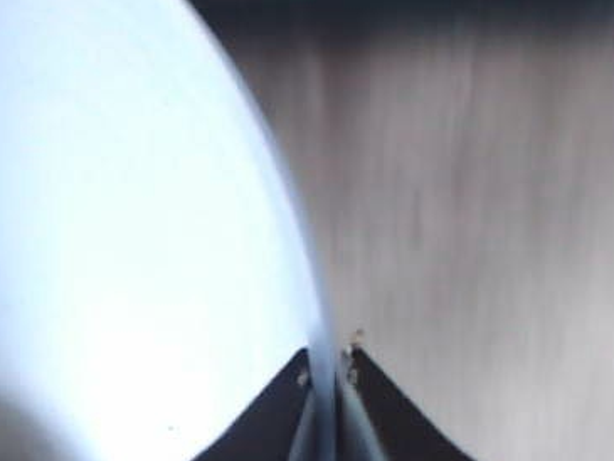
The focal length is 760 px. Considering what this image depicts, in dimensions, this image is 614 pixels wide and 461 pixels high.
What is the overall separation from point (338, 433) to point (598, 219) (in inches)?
4.87

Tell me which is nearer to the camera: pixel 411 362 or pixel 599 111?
pixel 599 111

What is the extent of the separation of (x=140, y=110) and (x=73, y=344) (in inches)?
2.33

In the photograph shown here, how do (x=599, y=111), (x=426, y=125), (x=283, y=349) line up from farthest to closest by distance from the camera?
(x=426, y=125) → (x=599, y=111) → (x=283, y=349)

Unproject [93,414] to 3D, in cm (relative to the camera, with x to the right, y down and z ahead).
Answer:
(-4.9, 4.2, 17.7)

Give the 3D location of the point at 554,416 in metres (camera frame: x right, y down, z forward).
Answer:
(0.072, 0.054, 0.219)

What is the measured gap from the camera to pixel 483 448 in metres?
0.229

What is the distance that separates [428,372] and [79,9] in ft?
0.482

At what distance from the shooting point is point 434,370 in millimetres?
235

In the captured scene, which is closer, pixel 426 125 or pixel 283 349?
pixel 283 349

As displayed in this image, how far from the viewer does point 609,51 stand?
0.209 m

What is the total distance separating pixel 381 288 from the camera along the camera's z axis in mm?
241

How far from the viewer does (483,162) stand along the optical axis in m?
0.226

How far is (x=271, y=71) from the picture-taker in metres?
0.256

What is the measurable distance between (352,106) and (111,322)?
0.111 meters

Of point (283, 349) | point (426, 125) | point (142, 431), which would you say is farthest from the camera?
point (426, 125)

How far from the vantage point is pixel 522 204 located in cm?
22.1

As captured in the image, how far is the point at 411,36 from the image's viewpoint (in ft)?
0.768

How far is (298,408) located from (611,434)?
5.59 inches

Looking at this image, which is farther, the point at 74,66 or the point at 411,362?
the point at 411,362

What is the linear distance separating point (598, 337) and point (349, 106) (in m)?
0.103

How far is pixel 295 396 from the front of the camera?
0.357 ft

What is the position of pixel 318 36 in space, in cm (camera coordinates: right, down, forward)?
(0.4, -6.4, 24.8)
